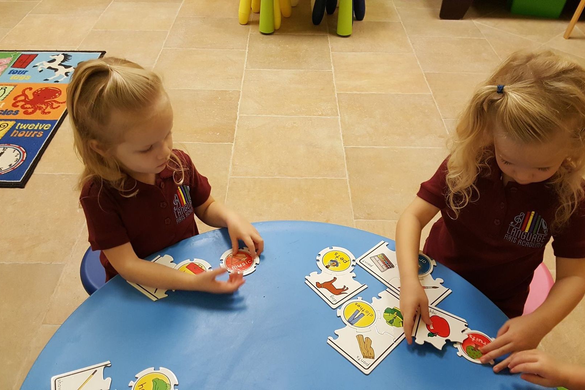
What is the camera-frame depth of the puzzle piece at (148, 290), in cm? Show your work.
Edges: (135, 289), (173, 258)
True size across the view ≈ 10.4 cm
Size in the image = √((173 - 135)² + (289 - 258)²) = 49 px
Focal length ≈ 460 px
Distance = focal length · true size / size in the image = 460 · 10.4 / 49 = 97.6 cm
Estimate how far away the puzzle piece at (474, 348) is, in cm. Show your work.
Edges: (454, 344), (482, 355)
True size across the view ≈ 6.1 cm
Size in the image = √((482 - 454)² + (355 - 344)²) = 30 px
Distance = focal length · true size / size in the image = 460 · 6.1 / 30 = 93.5 cm
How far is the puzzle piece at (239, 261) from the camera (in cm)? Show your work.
Edges: (220, 261), (259, 261)
True size across the view ≈ 9.2 cm
Size in the image = 259 - 220 = 39 px
Distance = focal length · true size / size in the image = 460 · 9.2 / 39 = 108.5 cm
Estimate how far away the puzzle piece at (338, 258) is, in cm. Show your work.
Edges: (316, 260), (354, 260)
True size across the view ≈ 9.0 cm
Size in the image = 354 - 316 = 38 px
Distance = focal length · true size / size in the image = 460 · 9.0 / 38 = 108.9 cm
